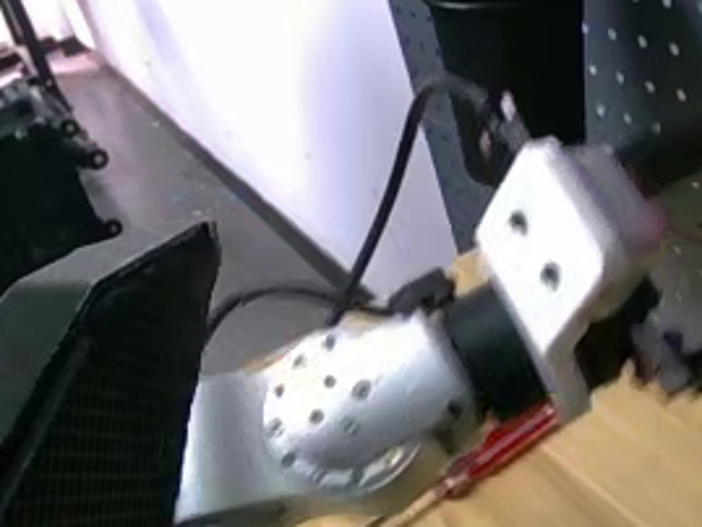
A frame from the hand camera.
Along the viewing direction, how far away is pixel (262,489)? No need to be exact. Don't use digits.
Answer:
Thirty-six centimetres.
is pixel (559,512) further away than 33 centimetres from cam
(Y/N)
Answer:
Y.
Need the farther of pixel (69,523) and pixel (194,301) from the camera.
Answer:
Pixel (194,301).
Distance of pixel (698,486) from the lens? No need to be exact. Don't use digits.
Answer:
Fifty-two centimetres.
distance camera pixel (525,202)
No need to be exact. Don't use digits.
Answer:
Thirty-two centimetres.
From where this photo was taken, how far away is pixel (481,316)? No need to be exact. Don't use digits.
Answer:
Thirty-five centimetres.
